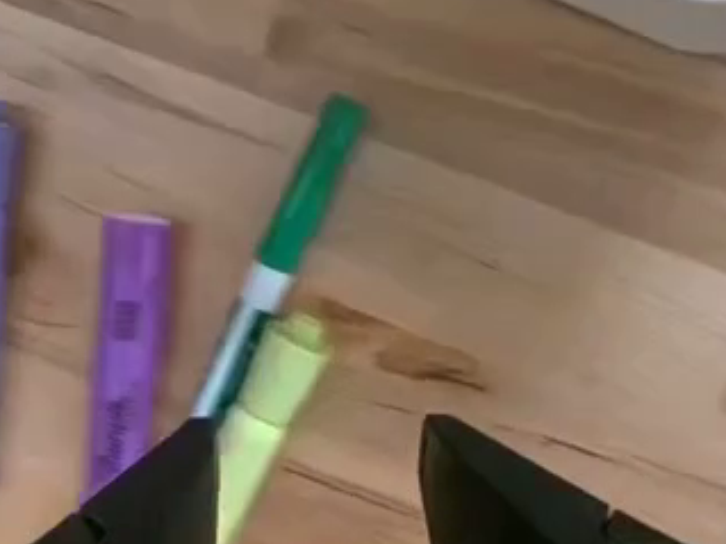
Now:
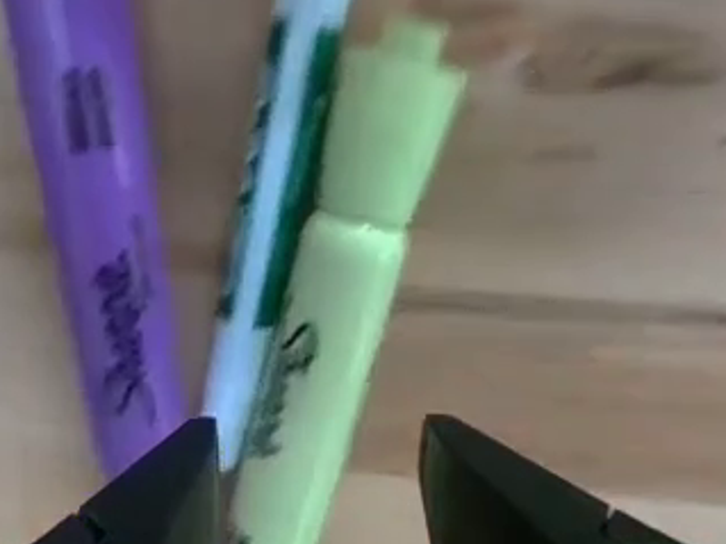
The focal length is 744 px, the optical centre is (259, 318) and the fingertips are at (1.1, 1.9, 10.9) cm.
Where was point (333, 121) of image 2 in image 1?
[254, 358]
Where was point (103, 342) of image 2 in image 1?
[103, 440]
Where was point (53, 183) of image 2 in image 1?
[102, 350]
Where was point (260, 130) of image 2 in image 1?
[217, 352]
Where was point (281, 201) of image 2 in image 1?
[219, 390]
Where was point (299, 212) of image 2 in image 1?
[226, 400]
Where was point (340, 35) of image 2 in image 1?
[269, 315]
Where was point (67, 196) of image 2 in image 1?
[107, 359]
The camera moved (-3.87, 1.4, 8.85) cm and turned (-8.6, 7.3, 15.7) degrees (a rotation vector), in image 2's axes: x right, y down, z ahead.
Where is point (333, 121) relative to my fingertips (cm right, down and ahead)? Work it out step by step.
In image 1: (254, 358)
Lens distortion: small
Corrected for the turn = (254, 358) rotated by (8.6, -7.3, -15.7) degrees = (155, 260)
Disparity in x = 155 - 333 = -178 px
Pixels from centre = 155 - 259 = -104 px
Depth = (focal length * move right - pixels from centre * move ahead) / disparity = (744 * (-3.87) - (-104) * 8.85) / (-178) = (-2879.28 - (-920.4)) / (-178) = -1958.88 / (-178) = 11.0 cm
Right of the camera = (x - centre x) * depth / focal length = (333 - 259) * 11.0 / 744 = 1.1 cm
Down from the camera = (y - centre y) * depth / focal length = (121 - 318) * 11.0 / 744 = -2.9 cm
From the fingertips = (right, down, depth) - fingertips = (1.1, -2.9, 11.0) - (1.1, 1.9, 10.9) = (0.0, -4.8, 0.1) cm
If I closed now, would that point be between the fingertips? no
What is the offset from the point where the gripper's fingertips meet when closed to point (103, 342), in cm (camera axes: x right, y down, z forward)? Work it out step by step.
In image 1: (103, 440)
Lens distortion: small
Corrected for the turn = (103, 440) rotated by (8.6, -7.3, -15.7) degrees = (30, 382)
Disparity in x = 30 - 103 = -73 px
Pixels from centre = 30 - 259 = -229 px
Depth = (focal length * move right - pixels from centre * move ahead) / disparity = (744 * (-3.87) - (-229) * 8.85) / (-73) = (-2879.28 - (-2026.65)) / (-73) = -852.63 / (-73) = 11.7 cm
Right of the camera = (x - centre x) * depth / focal length = (103 - 259) * 11.7 / 744 = -2.5 cm
Down from the camera = (y - centre y) * depth / focal length = (342 - 318) * 11.7 / 744 = 0.4 cm
From the fingertips = (right, down, depth) - fingertips = (-2.5, 0.4, 11.7) - (1.1, 1.9, 10.9) = (-3.6, -1.5, 0.8) cm
If I closed now, would that point be between the fingertips? maybe
